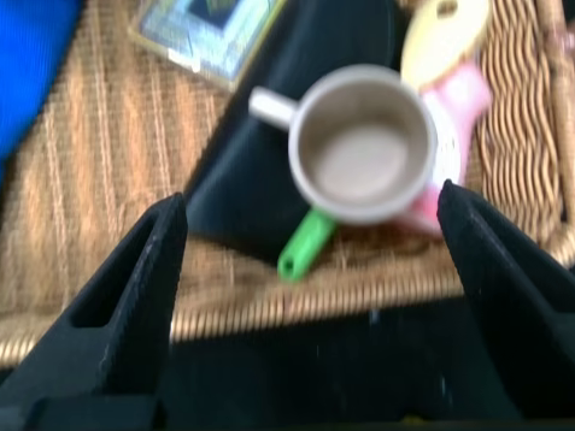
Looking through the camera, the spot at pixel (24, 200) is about 0.201 meters away.
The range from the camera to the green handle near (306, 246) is 0.184 meters.
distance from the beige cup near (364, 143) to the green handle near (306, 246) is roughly 0.055 meters
